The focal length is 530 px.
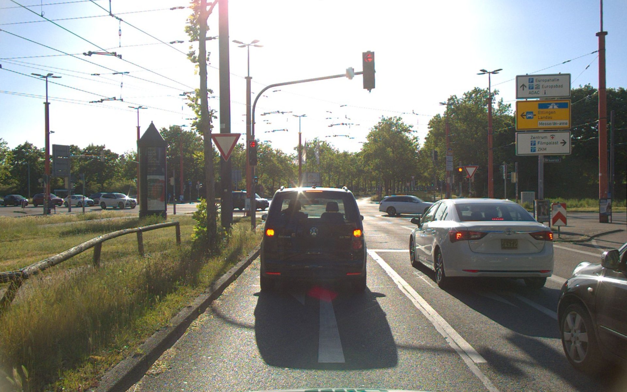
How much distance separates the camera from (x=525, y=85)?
2240 centimetres

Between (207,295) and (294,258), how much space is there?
4.62ft

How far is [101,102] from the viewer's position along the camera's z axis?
21.9 meters

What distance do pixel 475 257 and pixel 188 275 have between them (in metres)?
4.50

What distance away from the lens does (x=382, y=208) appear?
4099 cm

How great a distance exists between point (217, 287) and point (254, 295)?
1.93 feet

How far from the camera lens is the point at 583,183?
65.8m

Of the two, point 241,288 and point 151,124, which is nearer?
point 241,288

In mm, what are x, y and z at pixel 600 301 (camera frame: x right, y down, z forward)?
(2415, 886, 4515)

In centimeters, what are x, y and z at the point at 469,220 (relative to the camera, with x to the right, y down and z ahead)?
(246, 42, 863)

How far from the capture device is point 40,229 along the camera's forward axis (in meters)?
19.4

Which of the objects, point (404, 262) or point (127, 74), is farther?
point (127, 74)

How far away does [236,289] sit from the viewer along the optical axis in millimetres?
8544

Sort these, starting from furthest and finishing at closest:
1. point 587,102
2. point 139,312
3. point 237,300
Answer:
point 587,102
point 237,300
point 139,312

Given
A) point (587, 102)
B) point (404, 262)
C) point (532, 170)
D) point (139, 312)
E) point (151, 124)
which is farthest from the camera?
point (532, 170)

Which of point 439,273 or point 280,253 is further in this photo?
point 439,273

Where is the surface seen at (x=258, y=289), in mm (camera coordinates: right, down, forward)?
(-983, 1513, 8642)

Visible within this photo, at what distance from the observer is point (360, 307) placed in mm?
7447

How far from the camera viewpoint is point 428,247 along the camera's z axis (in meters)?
10.2

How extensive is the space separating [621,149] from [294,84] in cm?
5623

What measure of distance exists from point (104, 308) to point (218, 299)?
1872 millimetres

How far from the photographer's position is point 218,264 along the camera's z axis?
1023 centimetres

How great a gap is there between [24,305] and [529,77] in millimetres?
21788
